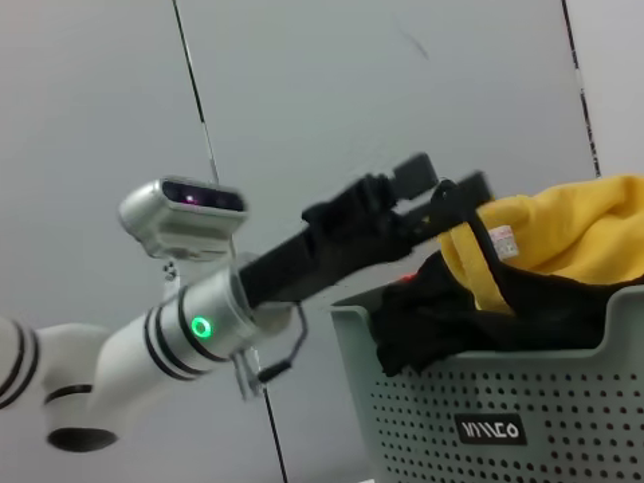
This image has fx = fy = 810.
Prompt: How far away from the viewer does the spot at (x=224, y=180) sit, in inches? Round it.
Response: 32

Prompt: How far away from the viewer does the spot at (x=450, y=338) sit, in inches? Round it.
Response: 22

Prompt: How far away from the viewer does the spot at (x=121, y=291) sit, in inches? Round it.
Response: 31

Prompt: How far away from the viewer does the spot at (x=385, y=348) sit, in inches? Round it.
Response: 23

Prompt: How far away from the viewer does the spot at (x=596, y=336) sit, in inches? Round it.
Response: 20

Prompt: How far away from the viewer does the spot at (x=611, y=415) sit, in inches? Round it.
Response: 19

